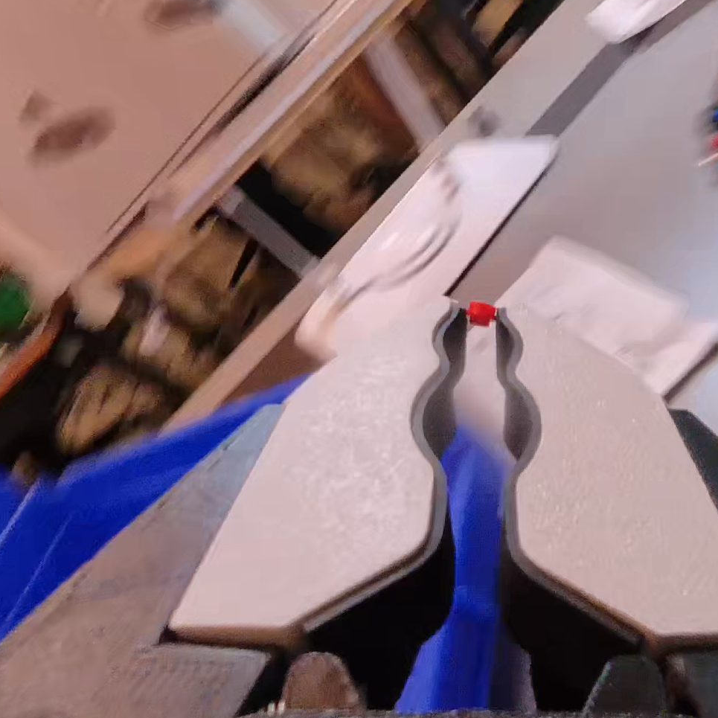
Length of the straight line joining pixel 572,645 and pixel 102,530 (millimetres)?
400 millimetres
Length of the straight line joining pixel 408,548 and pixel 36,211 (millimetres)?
354 millimetres
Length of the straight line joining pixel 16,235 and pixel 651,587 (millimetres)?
384 millimetres
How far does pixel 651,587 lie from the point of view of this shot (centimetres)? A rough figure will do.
6 centimetres
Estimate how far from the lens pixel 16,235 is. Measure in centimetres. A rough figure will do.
37 centimetres
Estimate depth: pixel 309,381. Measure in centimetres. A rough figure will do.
10 centimetres
